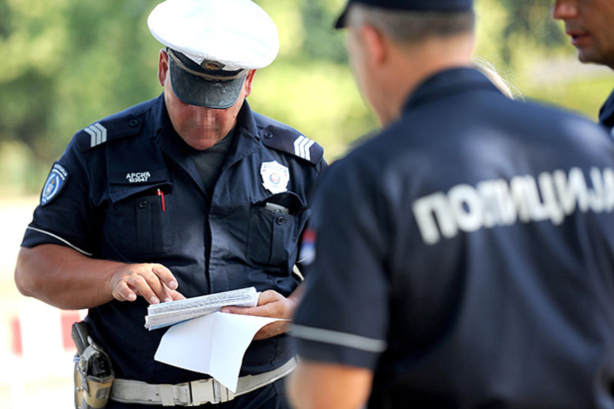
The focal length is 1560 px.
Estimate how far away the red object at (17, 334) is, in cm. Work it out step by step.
Opposite edges: (15, 316), (17, 355)
True size ≈ 29.4 cm
Size in pixels = √((17 - 15)² + (355 - 316)²) = 39 px
Distance from the camera = focal length × true size / size in pixels = 1560 × 29.4 / 39 = 1176.0 cm
